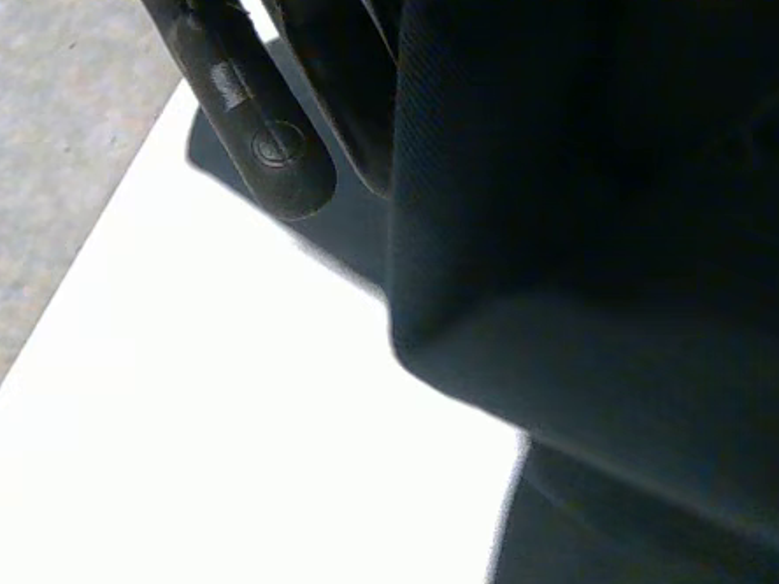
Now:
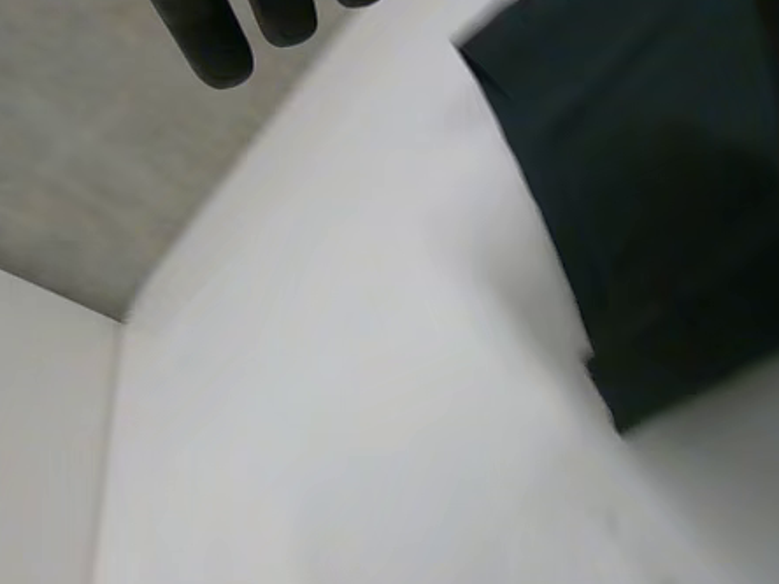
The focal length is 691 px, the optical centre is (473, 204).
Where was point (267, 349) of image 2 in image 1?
out of view
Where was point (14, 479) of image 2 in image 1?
out of view
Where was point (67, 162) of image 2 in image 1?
out of view
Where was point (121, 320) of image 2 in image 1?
out of view
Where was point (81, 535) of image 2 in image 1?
out of view
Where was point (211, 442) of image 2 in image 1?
out of view
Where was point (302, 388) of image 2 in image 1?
out of view
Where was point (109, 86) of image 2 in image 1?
out of view
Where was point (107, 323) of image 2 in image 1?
out of view
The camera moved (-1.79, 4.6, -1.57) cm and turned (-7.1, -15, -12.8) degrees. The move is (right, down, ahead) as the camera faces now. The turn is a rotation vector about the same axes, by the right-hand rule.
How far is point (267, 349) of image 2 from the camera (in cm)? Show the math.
Match in image 1: out of view, so can't triangulate
Estimated depth ≈ 42.8 cm
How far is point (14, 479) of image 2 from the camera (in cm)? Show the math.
Match in image 1: out of view, so can't triangulate
Estimated depth ≈ 44.9 cm
